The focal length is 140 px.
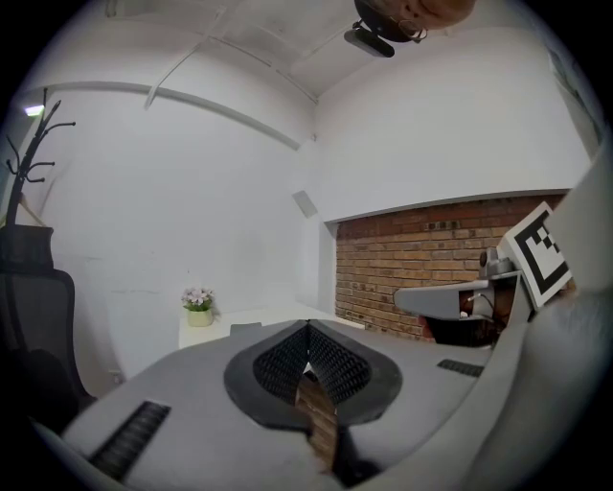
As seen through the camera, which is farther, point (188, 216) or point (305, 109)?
point (305, 109)

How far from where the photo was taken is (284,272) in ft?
3.67

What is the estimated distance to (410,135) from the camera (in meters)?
0.71

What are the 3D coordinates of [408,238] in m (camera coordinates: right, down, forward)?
(0.676, -0.040, 0.847)

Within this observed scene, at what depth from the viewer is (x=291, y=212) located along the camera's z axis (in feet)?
3.99

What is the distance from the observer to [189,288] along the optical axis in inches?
26.14

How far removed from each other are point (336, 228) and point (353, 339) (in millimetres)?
1289

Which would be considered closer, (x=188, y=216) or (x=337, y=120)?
(x=188, y=216)

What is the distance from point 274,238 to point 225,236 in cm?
36.0

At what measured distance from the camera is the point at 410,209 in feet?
2.77

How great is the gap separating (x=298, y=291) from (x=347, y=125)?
1.58 metres

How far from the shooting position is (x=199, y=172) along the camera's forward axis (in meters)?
0.74

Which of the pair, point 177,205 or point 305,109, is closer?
point 177,205

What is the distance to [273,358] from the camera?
63 mm

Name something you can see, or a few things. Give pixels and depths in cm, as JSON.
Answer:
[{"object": "small flower pot", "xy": [198, 309], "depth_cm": 58.7}]

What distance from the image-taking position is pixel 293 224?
121.8 centimetres

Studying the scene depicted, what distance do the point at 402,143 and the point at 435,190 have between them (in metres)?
0.41

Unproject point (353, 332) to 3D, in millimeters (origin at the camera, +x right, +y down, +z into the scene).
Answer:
(29, 54, 79)
